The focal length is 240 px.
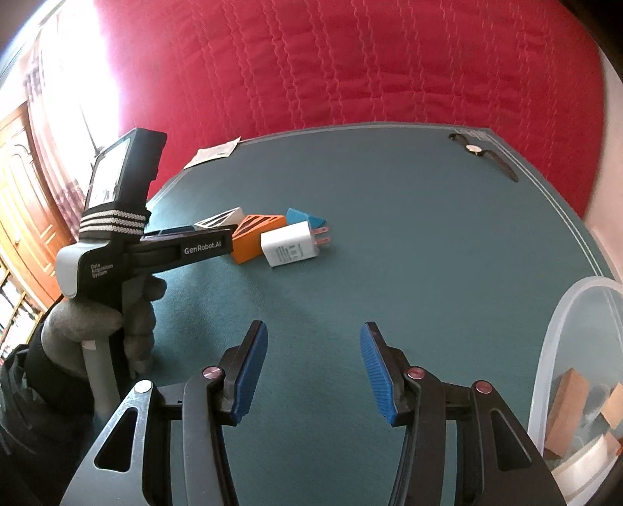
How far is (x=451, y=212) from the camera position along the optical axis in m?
0.224

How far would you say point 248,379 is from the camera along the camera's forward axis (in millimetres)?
79

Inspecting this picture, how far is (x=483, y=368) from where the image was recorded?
0.116m

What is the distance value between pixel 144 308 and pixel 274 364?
0.103 metres

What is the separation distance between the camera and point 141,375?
0.491ft

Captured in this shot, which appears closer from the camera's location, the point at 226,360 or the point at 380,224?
the point at 226,360

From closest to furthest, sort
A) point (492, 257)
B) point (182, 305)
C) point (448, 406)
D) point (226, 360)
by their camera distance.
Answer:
point (448, 406) → point (226, 360) → point (492, 257) → point (182, 305)

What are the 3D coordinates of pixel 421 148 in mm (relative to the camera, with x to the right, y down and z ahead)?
(185, -196, 343)

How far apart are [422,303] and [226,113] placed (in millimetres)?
655

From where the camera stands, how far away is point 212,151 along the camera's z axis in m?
0.536

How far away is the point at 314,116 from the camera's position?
1.668ft

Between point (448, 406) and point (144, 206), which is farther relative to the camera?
point (144, 206)

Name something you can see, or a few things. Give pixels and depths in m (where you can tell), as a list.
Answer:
- dark-strapped wristwatch (482, 153): 0.298 m
- translucent plastic tub (560, 334)

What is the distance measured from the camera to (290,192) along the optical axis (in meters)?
0.308

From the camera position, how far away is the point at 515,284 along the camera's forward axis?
0.488 feet

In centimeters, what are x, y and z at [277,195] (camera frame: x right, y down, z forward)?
(-4.7, -9.2, 31.0)

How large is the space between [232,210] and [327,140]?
0.288 meters

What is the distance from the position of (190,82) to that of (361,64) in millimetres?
467
